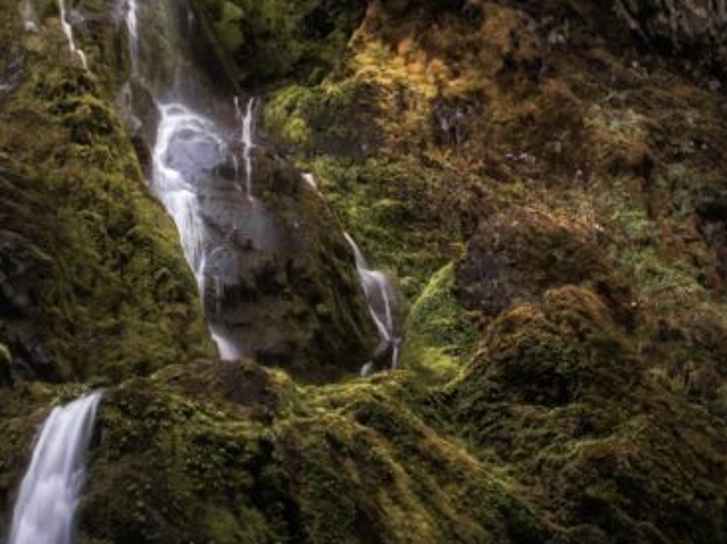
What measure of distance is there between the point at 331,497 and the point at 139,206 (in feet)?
19.8

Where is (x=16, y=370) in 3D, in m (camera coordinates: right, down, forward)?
(-3.20, 0.91, 11.33)

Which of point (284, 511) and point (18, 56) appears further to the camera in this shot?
point (18, 56)

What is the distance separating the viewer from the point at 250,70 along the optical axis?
19.9m

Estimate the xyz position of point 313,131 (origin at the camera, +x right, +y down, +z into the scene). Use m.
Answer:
(-0.74, -2.08, 17.99)

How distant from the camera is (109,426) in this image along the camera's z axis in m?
8.67

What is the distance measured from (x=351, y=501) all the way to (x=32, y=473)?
2.33m

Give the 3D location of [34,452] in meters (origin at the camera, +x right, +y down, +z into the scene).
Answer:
(-2.42, 1.32, 9.05)

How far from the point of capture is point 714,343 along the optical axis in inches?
557

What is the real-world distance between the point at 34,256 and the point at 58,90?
294cm

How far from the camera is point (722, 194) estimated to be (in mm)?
17629

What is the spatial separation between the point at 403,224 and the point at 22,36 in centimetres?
549

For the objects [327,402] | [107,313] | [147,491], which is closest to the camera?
[147,491]

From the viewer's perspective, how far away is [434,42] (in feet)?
63.0

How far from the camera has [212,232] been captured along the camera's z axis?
1439 cm

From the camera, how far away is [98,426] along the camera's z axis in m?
8.75

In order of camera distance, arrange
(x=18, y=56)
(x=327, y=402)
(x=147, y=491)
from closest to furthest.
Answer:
(x=147, y=491), (x=327, y=402), (x=18, y=56)

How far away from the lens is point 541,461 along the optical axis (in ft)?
33.6

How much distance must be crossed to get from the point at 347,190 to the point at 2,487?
8.74 m

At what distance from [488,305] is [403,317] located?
4.24 ft

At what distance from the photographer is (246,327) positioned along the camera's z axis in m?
13.6

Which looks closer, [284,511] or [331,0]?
[284,511]

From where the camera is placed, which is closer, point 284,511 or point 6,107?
point 284,511
